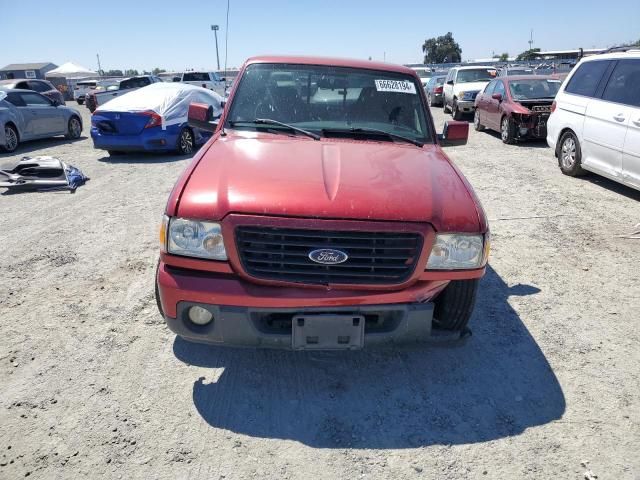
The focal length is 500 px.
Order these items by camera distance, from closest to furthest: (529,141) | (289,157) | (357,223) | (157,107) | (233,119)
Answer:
(357,223) < (289,157) < (233,119) < (157,107) < (529,141)

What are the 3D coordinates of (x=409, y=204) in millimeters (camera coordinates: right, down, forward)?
(492, -195, 2721)

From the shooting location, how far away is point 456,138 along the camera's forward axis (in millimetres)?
4461

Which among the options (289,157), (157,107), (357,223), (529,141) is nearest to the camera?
(357,223)

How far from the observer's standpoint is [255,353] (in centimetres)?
338

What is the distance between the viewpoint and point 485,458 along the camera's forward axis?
249cm

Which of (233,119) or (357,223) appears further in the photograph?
(233,119)

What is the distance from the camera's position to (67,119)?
44.7ft

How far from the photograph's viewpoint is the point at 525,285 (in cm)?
450

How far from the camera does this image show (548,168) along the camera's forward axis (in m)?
9.30

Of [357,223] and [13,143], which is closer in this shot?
[357,223]

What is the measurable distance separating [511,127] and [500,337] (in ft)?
30.6

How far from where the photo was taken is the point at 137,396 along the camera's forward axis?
2896mm

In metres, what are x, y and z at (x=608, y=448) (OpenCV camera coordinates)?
(1.49, 1.08, 2.56)

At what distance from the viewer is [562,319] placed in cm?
389

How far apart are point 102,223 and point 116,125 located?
15.9 ft

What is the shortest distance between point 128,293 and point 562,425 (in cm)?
337

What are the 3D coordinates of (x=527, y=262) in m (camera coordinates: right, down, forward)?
(2.09, 0.23, 5.00)

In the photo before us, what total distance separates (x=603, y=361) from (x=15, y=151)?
42.6 ft

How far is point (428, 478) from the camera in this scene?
2359 millimetres

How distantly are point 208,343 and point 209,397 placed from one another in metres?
0.38

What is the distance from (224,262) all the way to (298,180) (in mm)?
630

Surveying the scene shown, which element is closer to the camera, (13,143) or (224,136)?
(224,136)
